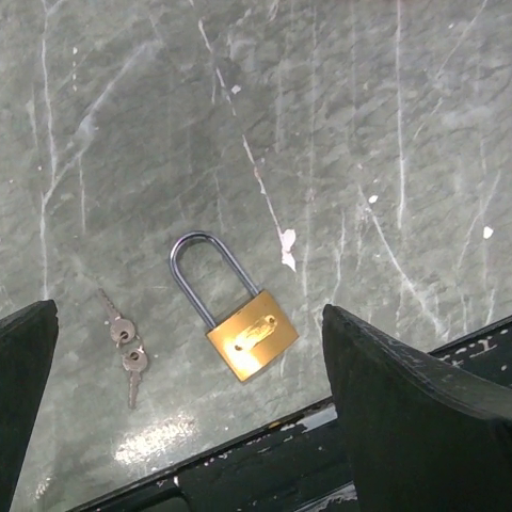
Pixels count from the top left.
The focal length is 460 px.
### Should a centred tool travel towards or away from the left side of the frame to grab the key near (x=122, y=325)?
towards

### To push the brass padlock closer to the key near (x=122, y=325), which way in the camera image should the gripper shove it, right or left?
left

